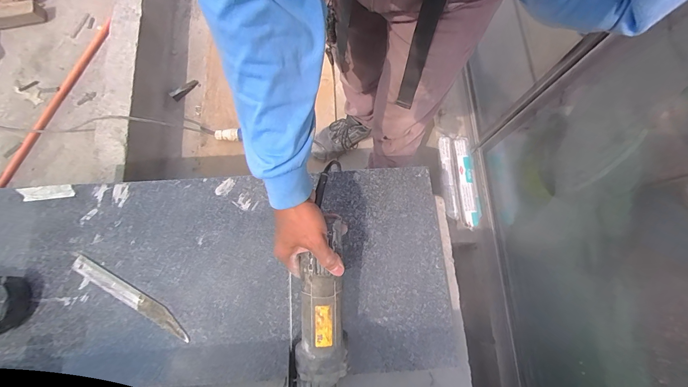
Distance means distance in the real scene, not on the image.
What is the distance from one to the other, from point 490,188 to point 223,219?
28.39 inches

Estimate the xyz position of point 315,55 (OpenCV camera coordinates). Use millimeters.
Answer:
(-29, -140, 316)

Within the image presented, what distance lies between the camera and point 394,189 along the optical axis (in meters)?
0.55

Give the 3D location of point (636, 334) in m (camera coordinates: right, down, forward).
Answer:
(0.622, 0.300, 0.662)

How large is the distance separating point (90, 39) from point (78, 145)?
525 millimetres

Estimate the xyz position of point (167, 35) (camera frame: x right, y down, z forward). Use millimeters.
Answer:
(-736, -661, 1302)

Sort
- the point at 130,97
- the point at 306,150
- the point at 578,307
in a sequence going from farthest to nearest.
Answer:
the point at 130,97
the point at 578,307
the point at 306,150

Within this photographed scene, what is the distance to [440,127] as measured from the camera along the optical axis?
3.474 ft

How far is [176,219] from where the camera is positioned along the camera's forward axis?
53.7 centimetres

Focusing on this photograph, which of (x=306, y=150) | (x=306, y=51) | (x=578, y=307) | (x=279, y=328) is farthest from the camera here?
(x=578, y=307)

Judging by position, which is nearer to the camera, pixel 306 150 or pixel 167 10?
pixel 306 150

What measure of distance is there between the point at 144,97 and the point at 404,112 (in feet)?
3.26

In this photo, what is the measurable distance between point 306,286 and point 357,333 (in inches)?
5.70

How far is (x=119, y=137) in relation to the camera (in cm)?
104.3

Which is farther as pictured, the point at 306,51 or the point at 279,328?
the point at 279,328

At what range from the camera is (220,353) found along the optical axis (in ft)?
1.59

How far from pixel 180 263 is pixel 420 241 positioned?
15.95 inches

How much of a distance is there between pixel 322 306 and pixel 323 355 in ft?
0.22

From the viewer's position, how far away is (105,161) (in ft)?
3.34

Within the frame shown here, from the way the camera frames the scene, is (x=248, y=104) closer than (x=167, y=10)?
Yes

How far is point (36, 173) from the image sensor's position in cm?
124.3

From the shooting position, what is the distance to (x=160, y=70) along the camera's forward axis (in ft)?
4.06

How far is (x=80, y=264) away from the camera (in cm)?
51.8
